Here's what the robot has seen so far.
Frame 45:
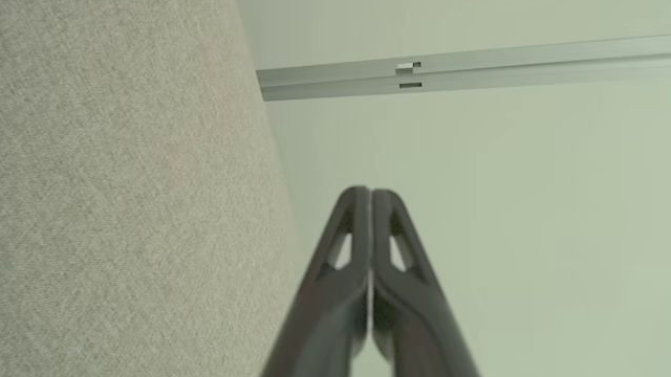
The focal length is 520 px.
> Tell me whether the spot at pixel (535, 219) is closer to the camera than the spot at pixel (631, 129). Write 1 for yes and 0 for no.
0
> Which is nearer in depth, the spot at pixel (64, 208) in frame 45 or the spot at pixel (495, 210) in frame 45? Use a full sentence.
Looking at the spot at pixel (64, 208) in frame 45 and the spot at pixel (495, 210) in frame 45, the camera sits closer to the spot at pixel (64, 208) in frame 45.
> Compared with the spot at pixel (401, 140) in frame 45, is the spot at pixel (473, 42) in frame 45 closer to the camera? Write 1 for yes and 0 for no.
1
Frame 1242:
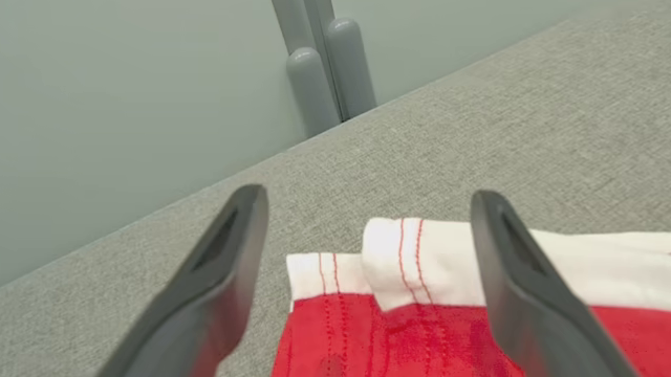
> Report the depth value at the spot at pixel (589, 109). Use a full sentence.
The distance from the camera to the spot at pixel (589, 109) is 21.5 cm.
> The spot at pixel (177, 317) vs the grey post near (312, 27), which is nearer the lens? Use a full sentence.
The spot at pixel (177, 317) and the grey post near (312, 27) differ in depth, and the closer of them is the spot at pixel (177, 317).
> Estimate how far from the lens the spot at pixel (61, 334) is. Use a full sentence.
Judging by eye, the spot at pixel (61, 334) is 19.3 cm from the camera.
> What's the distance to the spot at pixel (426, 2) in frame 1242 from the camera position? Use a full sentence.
Seen from the camera, the spot at pixel (426, 2) in frame 1242 lies at a depth of 56.3 cm.
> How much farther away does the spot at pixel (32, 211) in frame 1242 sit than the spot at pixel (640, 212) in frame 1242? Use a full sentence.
Depth-wise, the spot at pixel (32, 211) in frame 1242 exceeds the spot at pixel (640, 212) in frame 1242 by 29.8 cm.
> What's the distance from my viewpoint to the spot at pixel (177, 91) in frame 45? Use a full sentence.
The camera is separated from the spot at pixel (177, 91) in frame 45 by 26.2 cm.
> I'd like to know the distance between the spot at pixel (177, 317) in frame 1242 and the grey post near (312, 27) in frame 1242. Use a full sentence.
Going straight from the spot at pixel (177, 317) in frame 1242 to the grey post near (312, 27) in frame 1242 covers 47.7 cm.
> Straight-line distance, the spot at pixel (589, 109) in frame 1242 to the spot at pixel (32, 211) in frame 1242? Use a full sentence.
The estimated distance from the spot at pixel (32, 211) in frame 1242 to the spot at pixel (589, 109) in frame 1242 is 46.2 cm.
